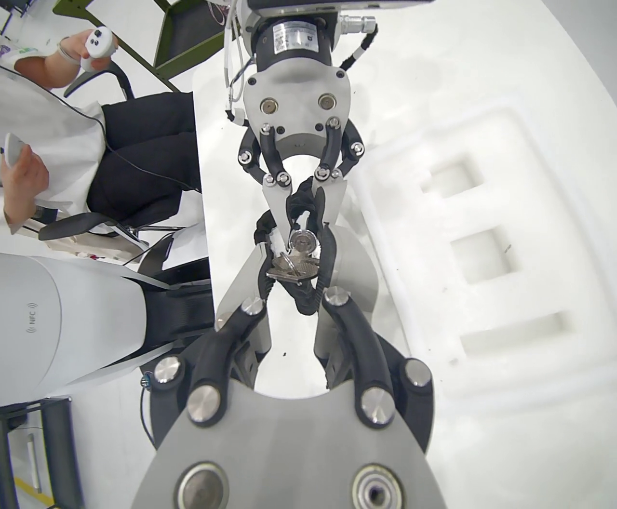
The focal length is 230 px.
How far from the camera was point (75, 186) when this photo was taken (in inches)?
22.76

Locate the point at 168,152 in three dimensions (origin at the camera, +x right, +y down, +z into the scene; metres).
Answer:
(-0.319, -0.232, 0.569)

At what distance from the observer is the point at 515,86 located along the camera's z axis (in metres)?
0.248

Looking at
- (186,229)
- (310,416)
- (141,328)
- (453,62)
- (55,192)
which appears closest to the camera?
(310,416)

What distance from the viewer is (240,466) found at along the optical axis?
0.047 meters

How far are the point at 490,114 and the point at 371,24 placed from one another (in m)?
0.175

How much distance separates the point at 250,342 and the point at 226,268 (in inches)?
13.54

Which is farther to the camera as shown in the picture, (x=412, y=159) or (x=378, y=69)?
(x=378, y=69)

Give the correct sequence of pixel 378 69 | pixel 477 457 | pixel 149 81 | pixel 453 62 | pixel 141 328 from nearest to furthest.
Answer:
pixel 477 457 < pixel 453 62 < pixel 378 69 < pixel 141 328 < pixel 149 81

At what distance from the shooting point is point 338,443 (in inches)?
1.99

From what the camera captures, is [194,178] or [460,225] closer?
[460,225]

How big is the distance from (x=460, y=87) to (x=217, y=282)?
0.464 m

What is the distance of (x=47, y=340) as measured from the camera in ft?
0.912

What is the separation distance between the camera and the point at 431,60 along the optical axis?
0.294 metres

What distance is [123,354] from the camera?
1.362ft

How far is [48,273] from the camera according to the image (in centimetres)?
31.0

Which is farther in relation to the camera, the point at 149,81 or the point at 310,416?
the point at 149,81

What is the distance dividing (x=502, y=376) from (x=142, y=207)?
2.682ft

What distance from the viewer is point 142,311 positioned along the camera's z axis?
1.537 ft

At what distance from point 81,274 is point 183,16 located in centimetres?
105.5

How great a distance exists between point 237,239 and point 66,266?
10.39 inches

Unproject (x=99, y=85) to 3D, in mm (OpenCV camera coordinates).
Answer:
(-1421, -1153, 1558)

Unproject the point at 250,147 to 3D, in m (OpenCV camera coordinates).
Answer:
(-0.032, -0.067, 0.157)
